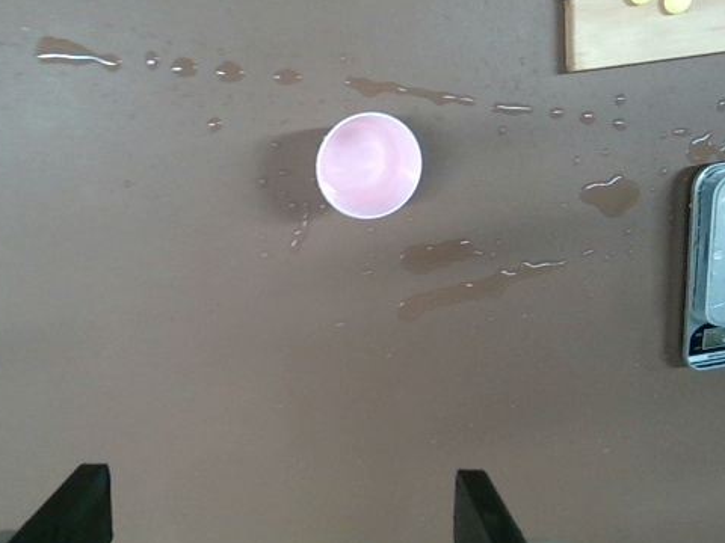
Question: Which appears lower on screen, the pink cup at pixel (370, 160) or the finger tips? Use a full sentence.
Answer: In the shot, the finger tips appear lower than the pink cup at pixel (370, 160).

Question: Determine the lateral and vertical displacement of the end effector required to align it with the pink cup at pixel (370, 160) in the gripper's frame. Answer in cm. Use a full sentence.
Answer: To center the pink cup at pixel (370, 160) on the tool axis, the gripper moves 5.2 cm right and 13.4 cm up.

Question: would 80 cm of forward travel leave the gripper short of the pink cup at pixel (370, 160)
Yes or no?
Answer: no

